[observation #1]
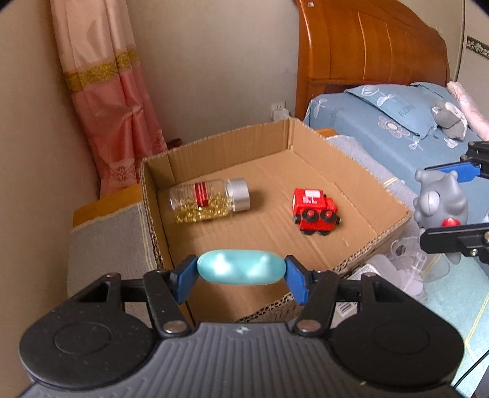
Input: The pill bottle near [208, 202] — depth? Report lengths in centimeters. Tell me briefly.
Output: 25.9 centimetres.
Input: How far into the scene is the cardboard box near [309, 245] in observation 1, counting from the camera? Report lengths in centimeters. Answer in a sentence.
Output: It's 25.0 centimetres away.
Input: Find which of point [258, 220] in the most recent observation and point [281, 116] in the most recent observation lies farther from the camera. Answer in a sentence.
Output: Point [281, 116] in the most recent observation, it's more distant.
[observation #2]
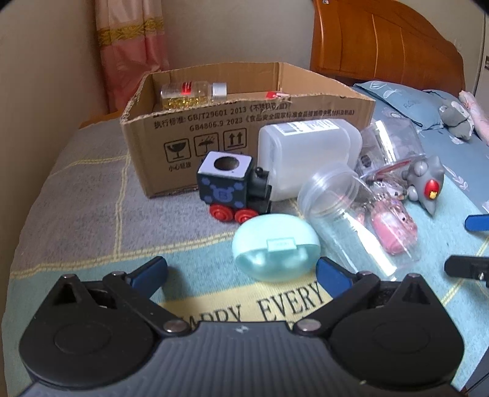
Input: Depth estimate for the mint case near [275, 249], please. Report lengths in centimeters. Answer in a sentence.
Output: The camera is 13.6 centimetres from the mint case near [275, 249].
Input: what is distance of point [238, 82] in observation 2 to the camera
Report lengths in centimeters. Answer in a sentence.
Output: It's about 37.5 centimetres away.
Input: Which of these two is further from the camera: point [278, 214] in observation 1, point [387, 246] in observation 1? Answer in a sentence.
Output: Point [278, 214] in observation 1 lies farther out.
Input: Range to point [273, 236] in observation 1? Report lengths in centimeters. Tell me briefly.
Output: 26.1 centimetres, roughly.
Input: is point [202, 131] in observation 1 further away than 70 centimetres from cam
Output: yes
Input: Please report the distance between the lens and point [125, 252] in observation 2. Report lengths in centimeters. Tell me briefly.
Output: 15.5 centimetres from the camera.
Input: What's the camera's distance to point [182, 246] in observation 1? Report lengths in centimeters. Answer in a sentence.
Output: The camera is 25.5 centimetres from point [182, 246] in observation 1.
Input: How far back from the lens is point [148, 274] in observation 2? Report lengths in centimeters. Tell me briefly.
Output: 11.5 centimetres or so.
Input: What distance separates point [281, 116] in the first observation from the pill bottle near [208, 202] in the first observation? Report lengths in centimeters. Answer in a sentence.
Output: They're about 99.4 centimetres apart.
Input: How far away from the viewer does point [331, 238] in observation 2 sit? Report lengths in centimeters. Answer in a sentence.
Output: The camera is 16.4 centimetres from point [331, 238] in observation 2.
